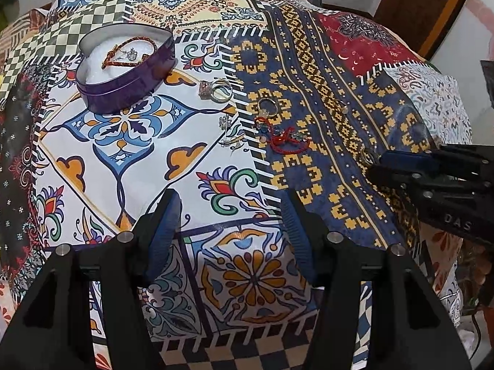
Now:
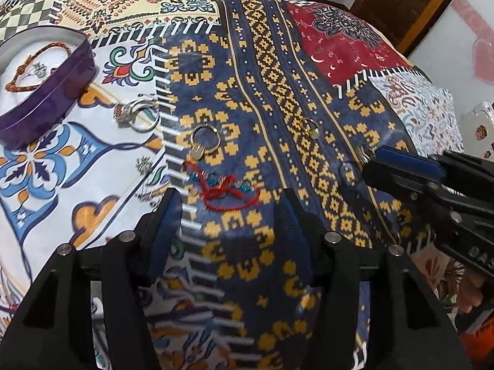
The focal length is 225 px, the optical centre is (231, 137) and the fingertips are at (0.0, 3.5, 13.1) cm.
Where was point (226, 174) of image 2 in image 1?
[284, 129]
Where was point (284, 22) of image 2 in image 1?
[316, 28]
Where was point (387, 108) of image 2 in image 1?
[398, 89]
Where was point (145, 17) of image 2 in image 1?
[211, 23]
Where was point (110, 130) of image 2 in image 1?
[195, 100]
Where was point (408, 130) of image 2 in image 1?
[415, 105]
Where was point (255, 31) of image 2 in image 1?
[295, 35]
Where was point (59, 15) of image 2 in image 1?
[132, 17]
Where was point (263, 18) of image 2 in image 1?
[299, 25]
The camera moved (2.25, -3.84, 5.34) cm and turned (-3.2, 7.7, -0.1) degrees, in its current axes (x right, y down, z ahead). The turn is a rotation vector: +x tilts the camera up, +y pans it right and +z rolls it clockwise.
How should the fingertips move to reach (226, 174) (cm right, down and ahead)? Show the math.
Same point in image 1: (284, 129)
Lens distortion: small
Without the rotation = (284, 129) rotated by (3.2, -7.7, 0.1) degrees = (253, 117)
Shift in y = 117 - 174 = -57 px
Pixels from centre = 117 - 137 = -20 px
Depth = (focal length × move down - pixels from centre × move ahead) / shift = (225 × (-3.84) - (-20) × 5.34) / (-57) = (-864 - (-106.8)) / (-57) = -757.2 / (-57) = 13.3 cm
Right of the camera = (x - centre x) × depth / focal length = (226 - 231) × 13.3 / 225 = -0.3 cm
Down from the camera = (y - centre y) × depth / focal length = (174 - 137) × 13.3 / 225 = 2.2 cm
From the fingertips = (right, down, depth) - fingertips = (-0.3, 2.2, 13.3) - (0.0, 3.5, 13.1) = (-0.3, -1.3, 0.2) cm
Would closing now pinch that exact spot? maybe
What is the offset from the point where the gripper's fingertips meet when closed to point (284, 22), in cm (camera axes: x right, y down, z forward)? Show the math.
Same point in image 1: (316, 28)
Lens distortion: too large to triangulate
Estimated depth ≈ 22.4 cm
Right of the camera ≈ 6.0 cm
Down from the camera ≈ -13.0 cm
From the fingertips = (right, down, depth) - fingertips = (6.0, -13.0, 22.4) - (0.0, 3.5, 13.1) = (6.0, -16.5, 9.3) cm
Would closing now pinch that exact spot? no
